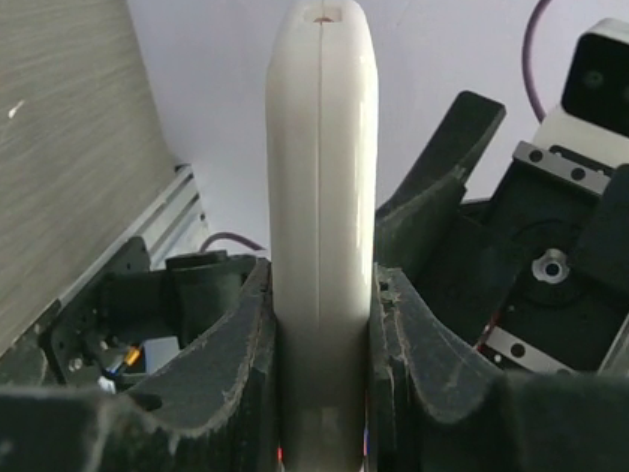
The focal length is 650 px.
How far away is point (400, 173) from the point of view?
0.841 meters

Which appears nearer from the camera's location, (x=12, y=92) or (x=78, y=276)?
(x=12, y=92)

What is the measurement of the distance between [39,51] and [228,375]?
55.7 centimetres

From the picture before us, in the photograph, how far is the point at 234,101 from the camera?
2.710ft

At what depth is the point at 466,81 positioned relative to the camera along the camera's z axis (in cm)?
78.7

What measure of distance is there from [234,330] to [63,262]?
1.640 feet

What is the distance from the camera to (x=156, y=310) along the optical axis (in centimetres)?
57.9

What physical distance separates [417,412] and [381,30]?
2.490 feet

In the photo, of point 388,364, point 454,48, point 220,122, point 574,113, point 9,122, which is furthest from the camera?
point 220,122

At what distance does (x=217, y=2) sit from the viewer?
77.7 cm

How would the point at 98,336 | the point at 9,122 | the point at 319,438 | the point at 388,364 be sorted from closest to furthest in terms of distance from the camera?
the point at 388,364 < the point at 319,438 < the point at 9,122 < the point at 98,336

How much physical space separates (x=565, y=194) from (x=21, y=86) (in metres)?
0.441

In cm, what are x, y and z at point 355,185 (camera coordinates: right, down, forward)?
(0.6, -0.8, 9.4)

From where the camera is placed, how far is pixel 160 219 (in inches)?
30.17

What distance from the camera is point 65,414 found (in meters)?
0.034

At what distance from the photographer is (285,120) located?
8.9 centimetres

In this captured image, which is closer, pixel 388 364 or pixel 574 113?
pixel 388 364

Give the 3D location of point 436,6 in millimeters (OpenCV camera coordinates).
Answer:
(148, -276, 755)

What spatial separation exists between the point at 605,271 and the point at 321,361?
183mm

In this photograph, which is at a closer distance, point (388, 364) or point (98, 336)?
point (388, 364)

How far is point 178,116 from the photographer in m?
0.839

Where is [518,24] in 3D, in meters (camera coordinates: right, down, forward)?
(0.248, -0.255, 0.754)

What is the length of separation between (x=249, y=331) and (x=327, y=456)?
0.107 ft
